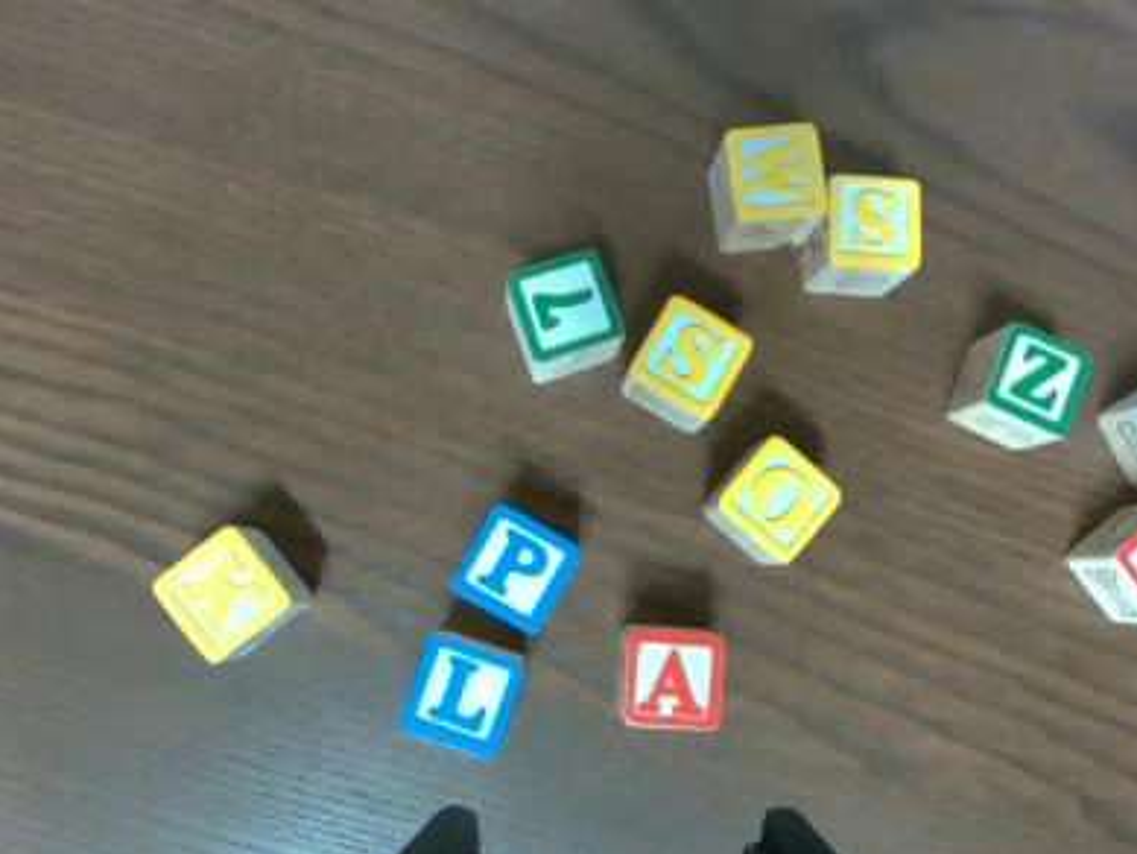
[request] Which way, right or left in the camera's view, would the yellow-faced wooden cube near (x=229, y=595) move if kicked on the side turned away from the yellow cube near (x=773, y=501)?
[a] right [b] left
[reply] a
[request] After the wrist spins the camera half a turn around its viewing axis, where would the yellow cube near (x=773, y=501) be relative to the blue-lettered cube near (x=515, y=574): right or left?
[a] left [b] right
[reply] a
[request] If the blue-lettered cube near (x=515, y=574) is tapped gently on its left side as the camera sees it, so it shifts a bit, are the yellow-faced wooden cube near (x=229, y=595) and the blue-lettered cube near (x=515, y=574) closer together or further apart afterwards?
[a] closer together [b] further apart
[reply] b
